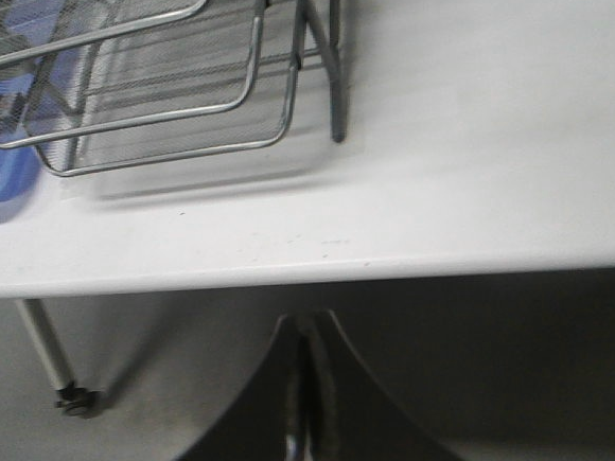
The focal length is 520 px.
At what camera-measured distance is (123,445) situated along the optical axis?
4.228 feet

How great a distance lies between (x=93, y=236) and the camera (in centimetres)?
47.5

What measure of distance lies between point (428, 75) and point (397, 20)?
3.11 inches

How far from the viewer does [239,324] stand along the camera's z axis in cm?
132.4

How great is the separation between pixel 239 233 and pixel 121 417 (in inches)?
42.66

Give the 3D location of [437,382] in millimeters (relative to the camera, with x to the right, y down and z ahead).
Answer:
(265, 309, 1076)

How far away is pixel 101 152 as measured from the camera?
1.644 ft

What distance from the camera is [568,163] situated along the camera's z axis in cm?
35.7

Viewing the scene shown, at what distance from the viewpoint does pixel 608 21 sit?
0.40 meters

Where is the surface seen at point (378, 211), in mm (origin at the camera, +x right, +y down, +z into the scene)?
(54, -15, 396)

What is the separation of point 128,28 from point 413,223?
0.760ft

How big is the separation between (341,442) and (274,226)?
361 mm

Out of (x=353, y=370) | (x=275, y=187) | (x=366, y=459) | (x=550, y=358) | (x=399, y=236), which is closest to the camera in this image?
(x=366, y=459)

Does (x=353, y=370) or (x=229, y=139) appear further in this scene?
(x=229, y=139)

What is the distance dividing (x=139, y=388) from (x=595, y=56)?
127.1 cm

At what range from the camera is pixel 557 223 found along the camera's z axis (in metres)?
0.34

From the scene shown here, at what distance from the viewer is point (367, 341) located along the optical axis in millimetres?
1168

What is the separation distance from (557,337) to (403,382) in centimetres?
31.5

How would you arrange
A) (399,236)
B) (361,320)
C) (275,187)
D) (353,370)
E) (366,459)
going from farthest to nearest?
(361,320) > (275,187) > (399,236) > (353,370) > (366,459)

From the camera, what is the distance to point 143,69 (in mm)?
530

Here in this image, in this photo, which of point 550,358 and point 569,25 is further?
point 550,358

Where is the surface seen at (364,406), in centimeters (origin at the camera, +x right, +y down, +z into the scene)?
(0.8, 2.6, 7.7)

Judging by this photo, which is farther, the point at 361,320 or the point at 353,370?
the point at 361,320
